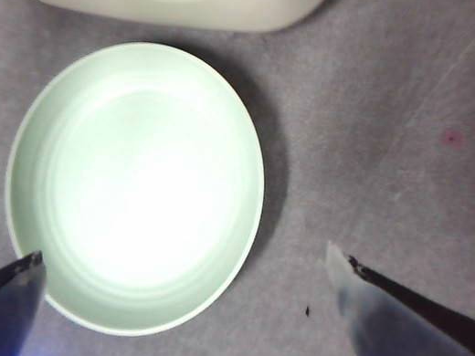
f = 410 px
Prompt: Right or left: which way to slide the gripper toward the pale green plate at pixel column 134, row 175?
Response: Left.

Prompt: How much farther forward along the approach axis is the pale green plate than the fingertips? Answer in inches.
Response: Approximately 6.7 inches.

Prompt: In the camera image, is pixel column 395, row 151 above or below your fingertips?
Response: Above.

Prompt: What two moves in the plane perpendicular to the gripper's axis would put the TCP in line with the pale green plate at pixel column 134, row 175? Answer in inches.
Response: 1.6 inches left, 1.3 inches down.

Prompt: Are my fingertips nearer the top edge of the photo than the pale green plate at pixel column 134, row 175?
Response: No.

